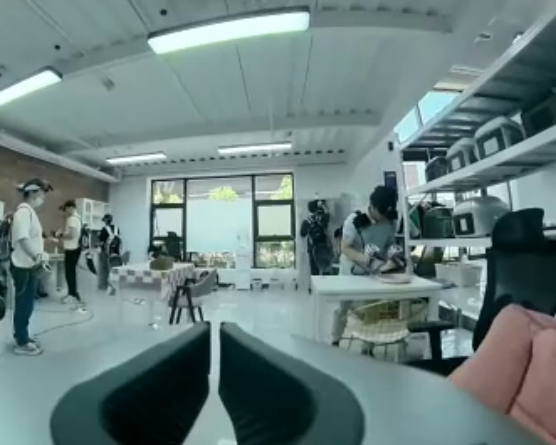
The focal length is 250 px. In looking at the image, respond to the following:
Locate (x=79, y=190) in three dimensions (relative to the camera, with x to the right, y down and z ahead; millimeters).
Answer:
(-4086, -612, 4207)

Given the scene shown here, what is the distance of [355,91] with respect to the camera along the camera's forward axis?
10.329 feet

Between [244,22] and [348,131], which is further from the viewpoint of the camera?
[348,131]

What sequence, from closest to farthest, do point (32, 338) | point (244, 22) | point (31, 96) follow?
point (244, 22), point (32, 338), point (31, 96)

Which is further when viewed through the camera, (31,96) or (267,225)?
(267,225)

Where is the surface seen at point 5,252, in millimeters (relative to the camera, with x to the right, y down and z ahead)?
(-2371, 345, 1451)

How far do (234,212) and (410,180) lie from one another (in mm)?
3922

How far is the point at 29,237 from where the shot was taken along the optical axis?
1549 millimetres

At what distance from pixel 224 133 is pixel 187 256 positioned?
241.3 cm

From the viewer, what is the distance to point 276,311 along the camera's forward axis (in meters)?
3.940

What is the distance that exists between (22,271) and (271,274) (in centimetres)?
413.7

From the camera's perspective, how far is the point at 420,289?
1610mm

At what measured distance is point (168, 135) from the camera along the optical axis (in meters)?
3.620

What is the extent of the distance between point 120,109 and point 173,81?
3.527ft

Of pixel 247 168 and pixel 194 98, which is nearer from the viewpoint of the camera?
pixel 194 98

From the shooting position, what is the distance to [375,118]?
3.744 meters

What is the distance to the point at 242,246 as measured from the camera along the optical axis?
185.97 inches

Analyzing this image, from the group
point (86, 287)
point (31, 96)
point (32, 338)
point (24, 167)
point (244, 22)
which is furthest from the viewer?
point (86, 287)

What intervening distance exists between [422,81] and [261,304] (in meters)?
3.900

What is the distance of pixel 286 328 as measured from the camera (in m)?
3.207

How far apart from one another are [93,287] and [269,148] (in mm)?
4174

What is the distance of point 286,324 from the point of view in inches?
131.40

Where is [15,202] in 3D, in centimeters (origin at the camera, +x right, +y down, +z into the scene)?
(-414.9, -23.5, 270.6)
